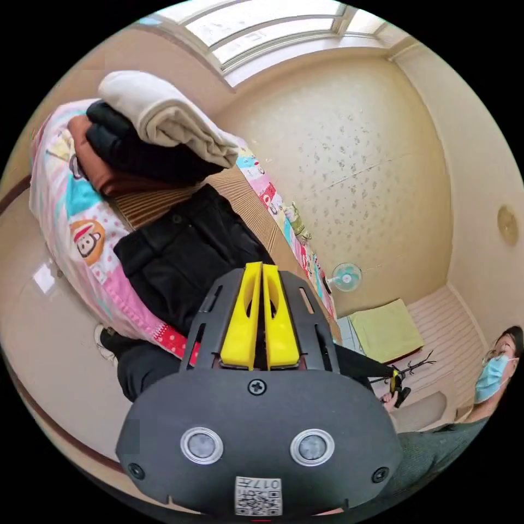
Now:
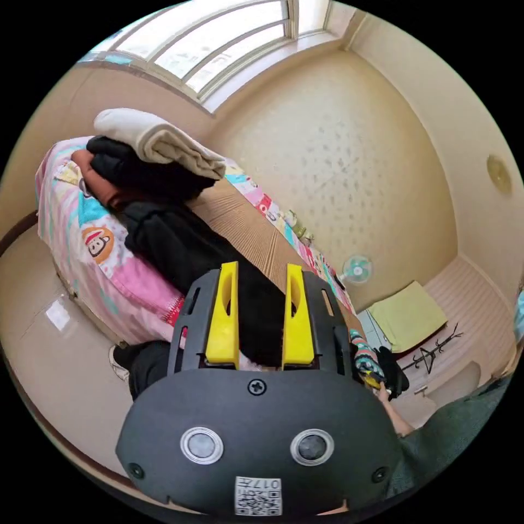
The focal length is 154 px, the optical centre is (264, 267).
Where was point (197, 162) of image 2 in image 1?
[208, 147]
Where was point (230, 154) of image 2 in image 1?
[242, 133]
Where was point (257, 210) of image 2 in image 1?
[260, 201]
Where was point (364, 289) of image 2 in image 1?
[349, 296]
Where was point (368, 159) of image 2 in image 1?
[382, 171]
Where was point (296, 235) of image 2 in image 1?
[293, 232]
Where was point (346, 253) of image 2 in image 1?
[339, 258]
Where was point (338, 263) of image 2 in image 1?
[329, 267]
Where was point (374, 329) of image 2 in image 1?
[351, 337]
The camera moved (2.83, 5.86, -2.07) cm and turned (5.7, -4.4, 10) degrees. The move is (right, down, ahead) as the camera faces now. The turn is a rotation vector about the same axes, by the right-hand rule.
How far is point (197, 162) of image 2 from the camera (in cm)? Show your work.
Match in image 1: (208, 147)
Lens distortion: too large to triangulate
Depth by eye ~ 32.4 cm
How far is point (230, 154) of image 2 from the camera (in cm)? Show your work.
Match in image 1: (242, 133)
Lens distortion: too large to triangulate
Depth by eye ~ 140.1 cm
